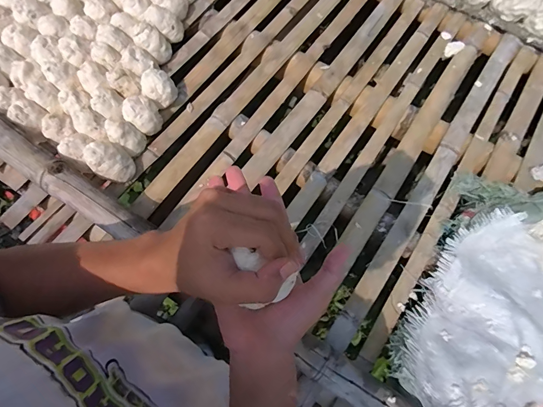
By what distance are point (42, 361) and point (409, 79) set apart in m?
0.910

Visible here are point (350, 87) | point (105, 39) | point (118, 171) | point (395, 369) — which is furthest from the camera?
point (350, 87)

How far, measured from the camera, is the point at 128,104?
68.6 cm

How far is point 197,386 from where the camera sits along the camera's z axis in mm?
368

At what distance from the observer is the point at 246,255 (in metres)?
0.272

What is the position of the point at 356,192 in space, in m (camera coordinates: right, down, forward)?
(0.173, -0.023, 0.759)

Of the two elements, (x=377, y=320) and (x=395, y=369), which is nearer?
(x=395, y=369)

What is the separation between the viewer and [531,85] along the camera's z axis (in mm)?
947

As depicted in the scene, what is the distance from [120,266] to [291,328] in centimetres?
15.9

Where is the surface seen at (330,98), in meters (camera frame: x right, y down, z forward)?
(0.133, -0.242, 0.837)

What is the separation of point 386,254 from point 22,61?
82.8 cm

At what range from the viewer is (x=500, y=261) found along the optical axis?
2.396 feet

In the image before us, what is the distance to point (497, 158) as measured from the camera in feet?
2.769

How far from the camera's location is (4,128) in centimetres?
59.9

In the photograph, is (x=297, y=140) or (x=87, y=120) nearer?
(x=87, y=120)

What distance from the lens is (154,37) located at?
0.764 meters

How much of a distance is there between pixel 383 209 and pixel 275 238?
53.6 cm

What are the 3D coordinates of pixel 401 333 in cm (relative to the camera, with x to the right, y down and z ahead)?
(21.6, 21.9, 62.6)

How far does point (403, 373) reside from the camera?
0.579 m

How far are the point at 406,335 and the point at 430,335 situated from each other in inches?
2.37

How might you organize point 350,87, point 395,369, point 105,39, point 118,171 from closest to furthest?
1. point 395,369
2. point 118,171
3. point 105,39
4. point 350,87

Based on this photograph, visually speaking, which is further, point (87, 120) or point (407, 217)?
point (407, 217)

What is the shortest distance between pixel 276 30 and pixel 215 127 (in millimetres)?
326
